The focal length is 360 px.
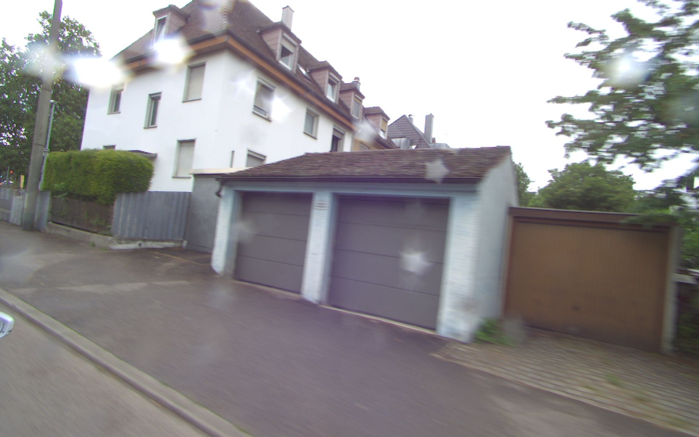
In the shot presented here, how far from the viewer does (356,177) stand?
6584mm

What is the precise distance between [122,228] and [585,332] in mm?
11243

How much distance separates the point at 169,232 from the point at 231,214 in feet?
10.5

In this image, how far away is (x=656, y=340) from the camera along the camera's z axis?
269 inches

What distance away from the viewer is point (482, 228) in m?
5.93

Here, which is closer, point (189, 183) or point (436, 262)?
point (436, 262)

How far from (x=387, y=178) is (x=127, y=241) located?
7337 millimetres

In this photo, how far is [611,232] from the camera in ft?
24.1

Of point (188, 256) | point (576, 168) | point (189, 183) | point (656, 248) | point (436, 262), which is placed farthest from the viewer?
point (576, 168)

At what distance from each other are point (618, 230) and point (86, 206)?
13126 mm

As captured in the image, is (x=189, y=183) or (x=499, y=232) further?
(x=189, y=183)

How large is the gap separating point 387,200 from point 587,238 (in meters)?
4.44

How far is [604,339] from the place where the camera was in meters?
7.25

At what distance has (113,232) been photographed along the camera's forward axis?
30.4 feet

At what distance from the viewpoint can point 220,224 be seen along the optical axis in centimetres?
859

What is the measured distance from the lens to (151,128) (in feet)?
48.8

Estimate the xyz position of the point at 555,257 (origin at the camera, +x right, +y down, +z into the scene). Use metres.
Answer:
(4.44, 0.62, 7.83)

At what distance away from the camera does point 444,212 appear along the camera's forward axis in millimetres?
6171

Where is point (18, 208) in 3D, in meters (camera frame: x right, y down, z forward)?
(-11.40, -0.65, 12.33)

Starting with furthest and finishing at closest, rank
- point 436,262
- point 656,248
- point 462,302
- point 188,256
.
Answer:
point 188,256 > point 656,248 > point 436,262 > point 462,302

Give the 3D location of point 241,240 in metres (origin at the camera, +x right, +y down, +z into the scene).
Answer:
(-2.63, 0.27, 8.57)

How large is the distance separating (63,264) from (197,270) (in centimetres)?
248

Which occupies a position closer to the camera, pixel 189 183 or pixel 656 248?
pixel 656 248
